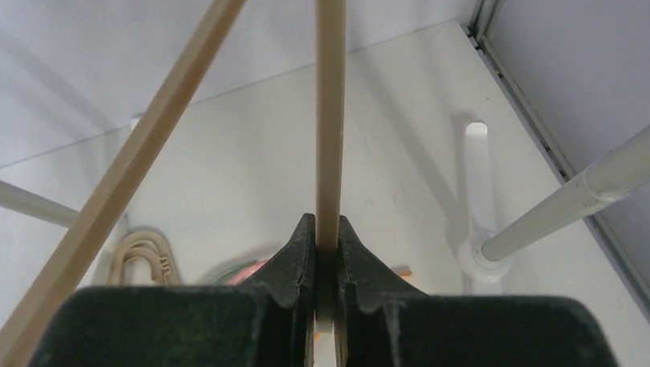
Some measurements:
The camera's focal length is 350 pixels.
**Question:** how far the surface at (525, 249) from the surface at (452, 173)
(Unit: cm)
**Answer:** 13

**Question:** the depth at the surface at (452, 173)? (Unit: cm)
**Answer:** 47

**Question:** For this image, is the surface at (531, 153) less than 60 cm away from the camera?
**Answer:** yes

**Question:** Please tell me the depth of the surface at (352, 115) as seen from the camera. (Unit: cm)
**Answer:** 53

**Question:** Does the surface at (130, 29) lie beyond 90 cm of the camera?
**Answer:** no

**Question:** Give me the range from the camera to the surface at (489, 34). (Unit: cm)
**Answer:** 57

